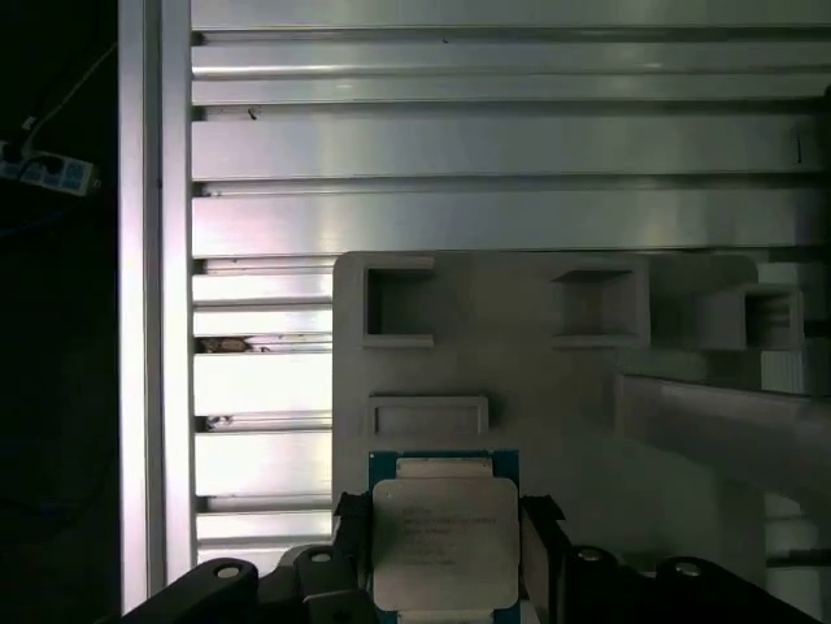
Weighing the cpu at pixel (446, 544) against the small rectangular moulding at pixel (429, 416) for camera distance, the nearer is the cpu.
Judging by eye, the flat grey plastic fixture plate at pixel (520, 390) is 26 cm from the camera.
The real-world width of the small rectangular moulding at pixel (429, 416) is close to 2 cm.
In camera coordinates, the ribbed silver aluminium table at pixel (260, 221) has a depth of 26 cm.
From one end to the other, the small rectangular moulding at pixel (429, 416) is roughly 6 cm.
